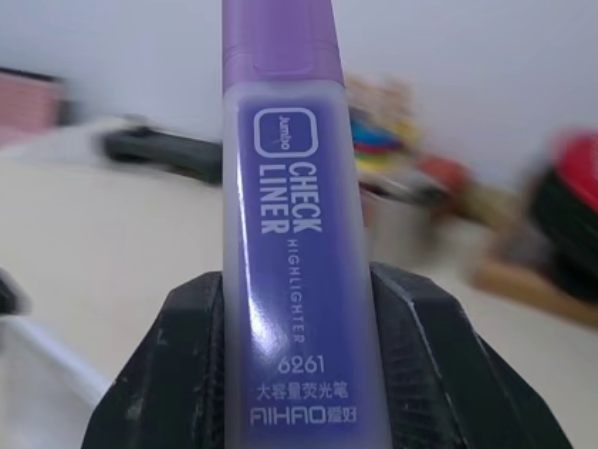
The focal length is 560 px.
From where the picture was taken, point (x=279, y=388) is about 0.082 meters away.
The distance between the lens and point (x=188, y=303) is 0.080 meters.
Point (x=379, y=299) lies at a distance from point (x=568, y=166) of about 0.414 meters.
Seen from the camera, point (x=379, y=299) lies at a depth of 0.092 meters.
Comparing point (x=301, y=10) with point (x=345, y=259), the nearer to the camera is point (x=345, y=259).
